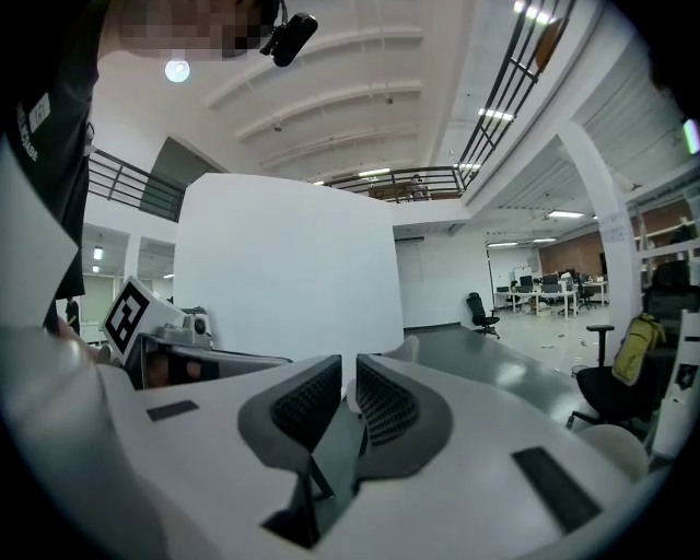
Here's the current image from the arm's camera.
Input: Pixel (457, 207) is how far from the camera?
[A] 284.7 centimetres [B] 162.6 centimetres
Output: [A] 284.7 centimetres
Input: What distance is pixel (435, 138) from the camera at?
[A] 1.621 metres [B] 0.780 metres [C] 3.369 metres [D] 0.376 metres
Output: [C] 3.369 metres
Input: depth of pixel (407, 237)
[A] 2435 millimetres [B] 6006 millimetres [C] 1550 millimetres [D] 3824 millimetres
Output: [D] 3824 millimetres
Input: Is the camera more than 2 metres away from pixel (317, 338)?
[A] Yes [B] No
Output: [B] No
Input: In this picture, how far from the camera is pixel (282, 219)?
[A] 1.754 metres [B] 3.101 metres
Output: [A] 1.754 metres
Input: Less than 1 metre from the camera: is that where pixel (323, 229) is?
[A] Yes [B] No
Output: [B] No
